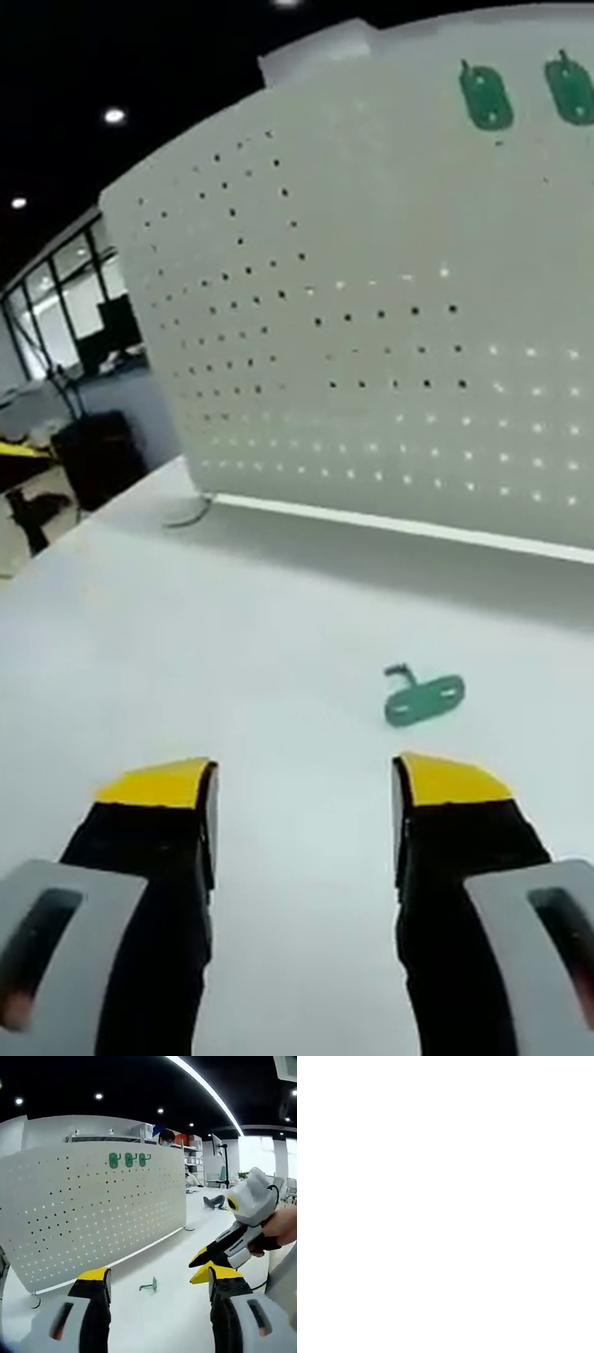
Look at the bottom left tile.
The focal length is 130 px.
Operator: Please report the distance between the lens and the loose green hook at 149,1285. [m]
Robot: Approx. 0.287 m.
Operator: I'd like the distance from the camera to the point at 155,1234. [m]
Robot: Approx. 0.494 m.
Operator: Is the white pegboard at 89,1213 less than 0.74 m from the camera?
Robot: Yes.
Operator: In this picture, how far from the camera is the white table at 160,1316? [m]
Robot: Approx. 0.196 m.
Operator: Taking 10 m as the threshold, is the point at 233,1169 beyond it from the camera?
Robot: No.
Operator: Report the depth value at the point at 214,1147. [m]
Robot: Approx. 1.649 m.
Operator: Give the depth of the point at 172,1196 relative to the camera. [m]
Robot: Approx. 0.534 m.
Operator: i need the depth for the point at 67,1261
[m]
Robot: Approx. 0.284 m.
